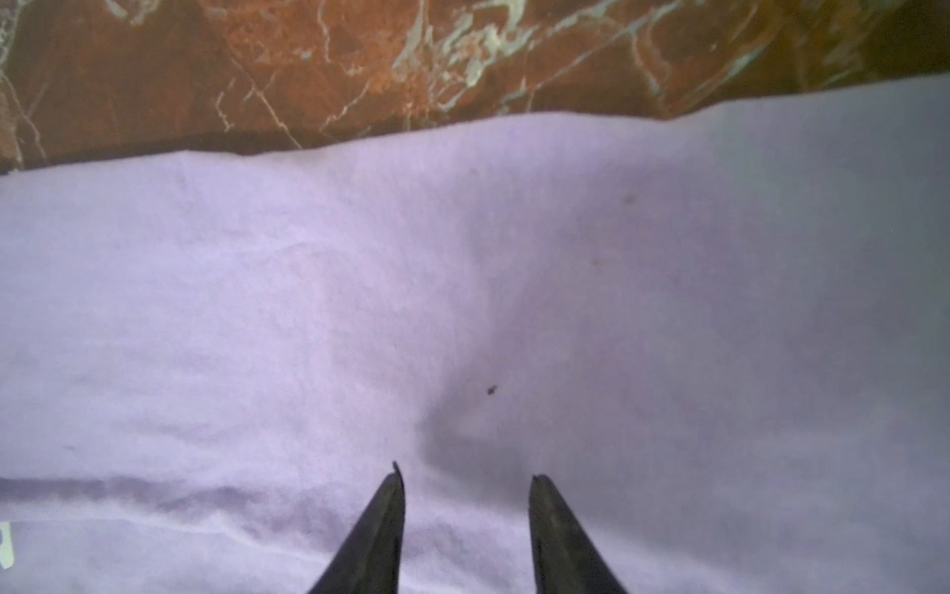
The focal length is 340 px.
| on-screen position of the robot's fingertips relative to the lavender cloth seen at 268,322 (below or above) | below |
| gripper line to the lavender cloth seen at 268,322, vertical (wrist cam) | 3 cm up |
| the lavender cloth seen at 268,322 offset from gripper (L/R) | 6 cm left |
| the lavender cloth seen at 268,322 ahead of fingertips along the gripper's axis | 4 cm |
